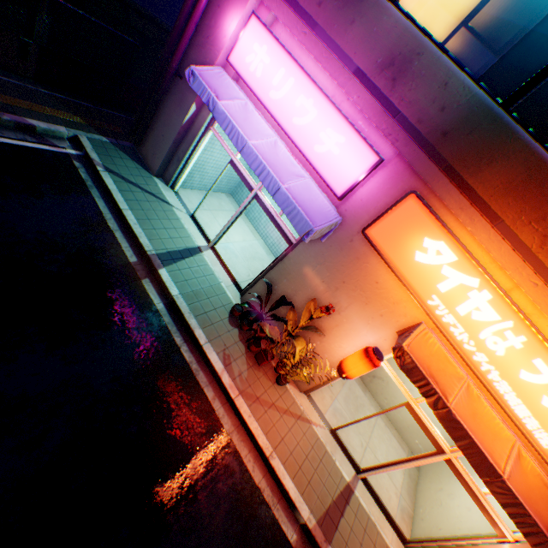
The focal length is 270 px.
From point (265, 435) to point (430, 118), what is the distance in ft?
22.9

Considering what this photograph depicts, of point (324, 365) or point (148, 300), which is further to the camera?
point (324, 365)

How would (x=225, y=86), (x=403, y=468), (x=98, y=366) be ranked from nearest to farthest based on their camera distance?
(x=98, y=366) → (x=225, y=86) → (x=403, y=468)

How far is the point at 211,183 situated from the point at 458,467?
1065 cm

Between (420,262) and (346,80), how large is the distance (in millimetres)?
3806

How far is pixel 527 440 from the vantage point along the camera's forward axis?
189 inches

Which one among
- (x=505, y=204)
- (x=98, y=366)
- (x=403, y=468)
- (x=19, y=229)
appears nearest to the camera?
(x=505, y=204)

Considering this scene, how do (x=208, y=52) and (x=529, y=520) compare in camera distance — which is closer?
(x=529, y=520)

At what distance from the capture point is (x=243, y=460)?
18.4ft

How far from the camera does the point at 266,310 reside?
765 cm

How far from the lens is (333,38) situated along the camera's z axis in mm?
5309

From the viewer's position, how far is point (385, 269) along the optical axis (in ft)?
18.9

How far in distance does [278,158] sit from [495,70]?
161 inches

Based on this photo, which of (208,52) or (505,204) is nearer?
(505,204)

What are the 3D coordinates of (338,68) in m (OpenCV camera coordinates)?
(1.26, -4.02, 5.35)

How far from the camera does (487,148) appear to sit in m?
4.37

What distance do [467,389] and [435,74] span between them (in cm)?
561

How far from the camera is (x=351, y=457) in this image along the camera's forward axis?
718 cm

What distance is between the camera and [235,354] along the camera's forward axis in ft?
22.3

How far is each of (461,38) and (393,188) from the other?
105 inches

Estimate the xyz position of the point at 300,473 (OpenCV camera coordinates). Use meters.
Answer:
(0.58, 4.41, 6.04)

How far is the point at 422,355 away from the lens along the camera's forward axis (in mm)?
5254

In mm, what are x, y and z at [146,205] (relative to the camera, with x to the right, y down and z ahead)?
(-3633, -1945, 7828)
